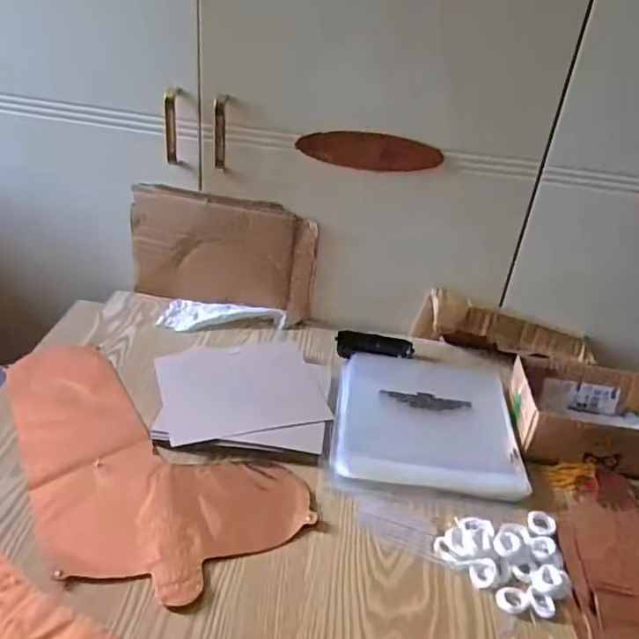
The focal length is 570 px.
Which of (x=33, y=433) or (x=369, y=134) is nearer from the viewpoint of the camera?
(x=33, y=433)

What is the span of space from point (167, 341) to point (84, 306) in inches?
6.60

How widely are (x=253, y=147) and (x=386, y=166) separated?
187mm

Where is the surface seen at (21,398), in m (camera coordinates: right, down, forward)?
(-0.363, 0.096, 0.701)

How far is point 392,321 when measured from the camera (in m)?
0.917

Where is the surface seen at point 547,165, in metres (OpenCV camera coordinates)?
(0.312, -0.212, 0.787)

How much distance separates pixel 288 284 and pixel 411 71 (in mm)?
352

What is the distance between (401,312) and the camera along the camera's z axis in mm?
910

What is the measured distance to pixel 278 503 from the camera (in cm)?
60.5

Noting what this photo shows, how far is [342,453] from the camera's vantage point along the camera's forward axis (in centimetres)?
66.2

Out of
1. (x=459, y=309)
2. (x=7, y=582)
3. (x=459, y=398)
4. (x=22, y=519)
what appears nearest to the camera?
(x=7, y=582)

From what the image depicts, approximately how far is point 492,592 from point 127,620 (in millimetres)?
328

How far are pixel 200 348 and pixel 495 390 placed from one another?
0.405 metres

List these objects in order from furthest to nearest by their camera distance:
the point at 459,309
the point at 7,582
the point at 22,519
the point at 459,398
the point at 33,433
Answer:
the point at 459,309 > the point at 459,398 > the point at 33,433 > the point at 22,519 > the point at 7,582

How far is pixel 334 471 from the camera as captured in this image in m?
0.644

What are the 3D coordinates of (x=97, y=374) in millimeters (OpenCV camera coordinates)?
(-295, 73, 762)

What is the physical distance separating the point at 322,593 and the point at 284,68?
0.625 meters

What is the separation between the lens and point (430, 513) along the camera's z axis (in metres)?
0.617

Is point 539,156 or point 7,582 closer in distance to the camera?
point 7,582

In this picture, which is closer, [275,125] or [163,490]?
[163,490]

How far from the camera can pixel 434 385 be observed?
76.7 centimetres

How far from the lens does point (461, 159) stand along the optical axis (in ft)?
2.575

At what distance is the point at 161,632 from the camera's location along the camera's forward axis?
0.479 meters
